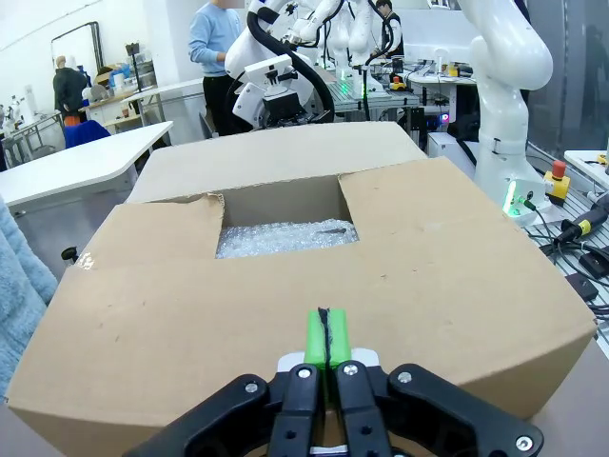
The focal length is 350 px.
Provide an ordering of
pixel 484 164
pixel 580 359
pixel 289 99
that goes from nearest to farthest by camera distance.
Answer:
pixel 580 359 < pixel 289 99 < pixel 484 164

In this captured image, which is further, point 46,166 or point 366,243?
point 46,166

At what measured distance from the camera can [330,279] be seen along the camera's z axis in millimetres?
201

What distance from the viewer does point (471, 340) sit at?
0.150 m

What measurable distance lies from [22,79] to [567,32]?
7142mm

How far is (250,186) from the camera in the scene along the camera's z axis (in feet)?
1.136

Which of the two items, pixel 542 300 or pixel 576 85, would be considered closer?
pixel 542 300

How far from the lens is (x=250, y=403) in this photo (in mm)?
88

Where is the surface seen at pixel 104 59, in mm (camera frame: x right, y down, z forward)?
(-2995, -2620, 4136)

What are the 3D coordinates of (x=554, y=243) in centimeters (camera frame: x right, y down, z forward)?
(49.2, 2.0, 54.8)

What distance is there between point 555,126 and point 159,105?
420.1 centimetres

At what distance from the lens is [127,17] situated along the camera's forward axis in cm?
389.3

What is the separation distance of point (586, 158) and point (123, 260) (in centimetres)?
116.3

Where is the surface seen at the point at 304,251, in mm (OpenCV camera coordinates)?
(1, 12, 224)

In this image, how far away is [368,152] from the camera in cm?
38.4

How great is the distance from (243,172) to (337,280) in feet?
0.695

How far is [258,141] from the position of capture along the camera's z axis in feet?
1.470

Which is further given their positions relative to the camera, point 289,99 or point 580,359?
point 289,99

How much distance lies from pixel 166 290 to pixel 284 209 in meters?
0.182

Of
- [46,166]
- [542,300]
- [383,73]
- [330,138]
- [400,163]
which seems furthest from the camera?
[383,73]

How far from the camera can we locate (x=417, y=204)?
276 mm

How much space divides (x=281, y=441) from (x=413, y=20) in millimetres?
2410

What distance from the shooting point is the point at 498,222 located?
234mm
